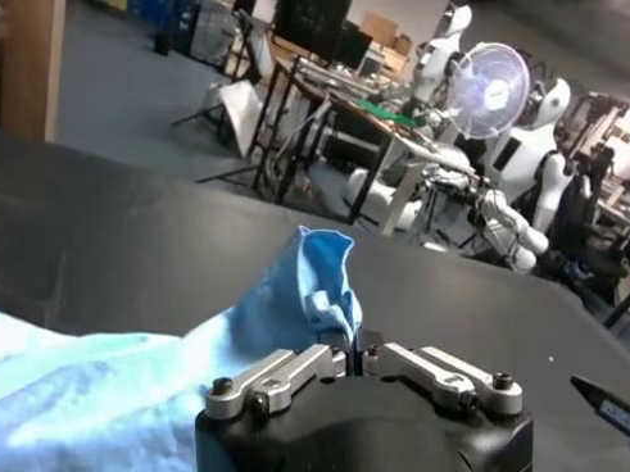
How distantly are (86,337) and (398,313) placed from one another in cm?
33.6

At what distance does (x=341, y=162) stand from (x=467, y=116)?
255.2 cm

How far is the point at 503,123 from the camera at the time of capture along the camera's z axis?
1615 millimetres

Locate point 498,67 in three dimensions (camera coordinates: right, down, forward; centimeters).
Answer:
(70.1, -64.3, 157.0)

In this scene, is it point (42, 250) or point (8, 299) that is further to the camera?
point (42, 250)

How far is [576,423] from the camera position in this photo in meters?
0.46

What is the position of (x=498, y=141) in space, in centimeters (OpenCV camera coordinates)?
(90.2, -46.2, 202.3)

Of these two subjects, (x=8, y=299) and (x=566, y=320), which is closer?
(x=8, y=299)

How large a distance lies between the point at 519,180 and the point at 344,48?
2.53m

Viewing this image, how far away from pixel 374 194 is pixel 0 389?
2.76 metres

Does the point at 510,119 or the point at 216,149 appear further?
the point at 216,149

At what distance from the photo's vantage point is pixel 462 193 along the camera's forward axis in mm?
1691

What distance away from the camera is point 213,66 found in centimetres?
587.5

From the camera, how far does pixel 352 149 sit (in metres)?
4.06

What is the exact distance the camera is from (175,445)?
0.24 metres

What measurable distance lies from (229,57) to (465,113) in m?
4.82

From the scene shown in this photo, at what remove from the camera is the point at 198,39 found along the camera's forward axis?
19.112 feet

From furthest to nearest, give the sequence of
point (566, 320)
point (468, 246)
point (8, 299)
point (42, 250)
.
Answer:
point (468, 246) > point (566, 320) > point (42, 250) > point (8, 299)

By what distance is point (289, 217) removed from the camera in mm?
620

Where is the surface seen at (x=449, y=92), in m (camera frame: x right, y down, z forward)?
(0.528, -0.558, 1.620)

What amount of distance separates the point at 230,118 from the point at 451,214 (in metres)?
2.13

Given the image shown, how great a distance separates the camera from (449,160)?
1.65 m

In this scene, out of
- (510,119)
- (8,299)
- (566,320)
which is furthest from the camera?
(510,119)
